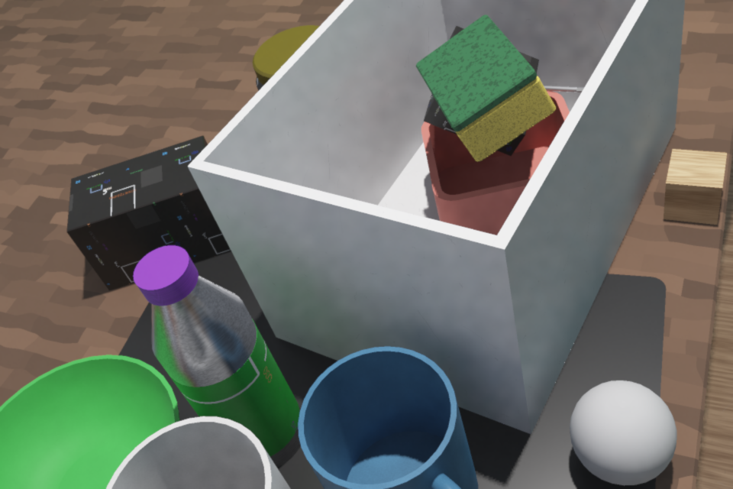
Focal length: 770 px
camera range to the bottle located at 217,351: 41.4 centimeters
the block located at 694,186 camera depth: 53.4 centimeters
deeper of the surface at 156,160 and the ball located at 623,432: the surface at 156,160
